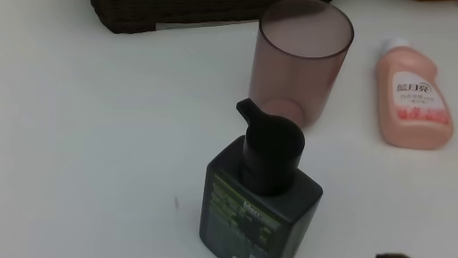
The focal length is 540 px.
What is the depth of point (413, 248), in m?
0.426
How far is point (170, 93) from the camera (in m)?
0.522
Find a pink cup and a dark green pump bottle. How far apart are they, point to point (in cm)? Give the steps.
Pink cup: at (301, 60), depth: about 40.7 cm
Dark green pump bottle: at (259, 202), depth: about 31.6 cm
Gap in the image plane: about 10.5 cm
Depth gap = 40.7 - 31.6 = 9.1 cm
Total distance = sqrt(gap in the image plane^2 + depth gap^2) = sqrt(10.5^2 + 9.1^2) = 13.9 cm
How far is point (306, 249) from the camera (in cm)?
42.3
